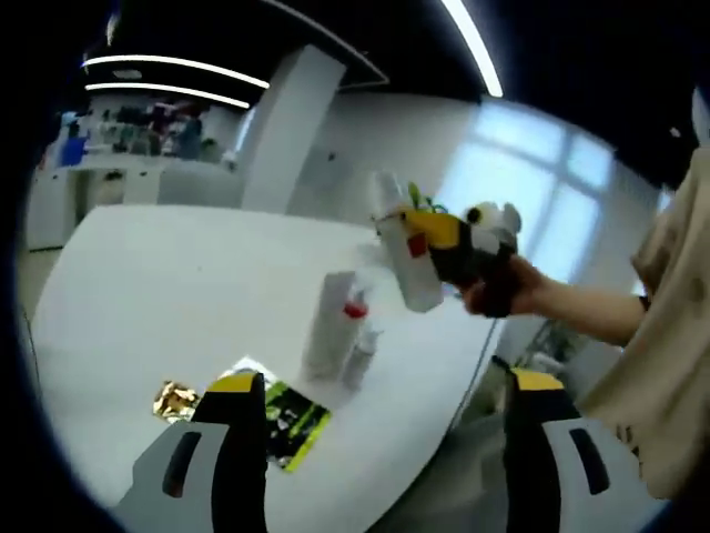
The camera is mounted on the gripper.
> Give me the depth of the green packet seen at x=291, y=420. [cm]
25.3 cm.
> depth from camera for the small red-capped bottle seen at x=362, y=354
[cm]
32.9 cm.
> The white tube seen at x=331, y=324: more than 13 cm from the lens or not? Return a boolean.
True
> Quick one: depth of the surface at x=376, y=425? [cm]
30.1 cm.
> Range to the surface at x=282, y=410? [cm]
26.1 cm.
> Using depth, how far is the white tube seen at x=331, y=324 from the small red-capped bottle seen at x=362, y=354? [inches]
2.5 in.
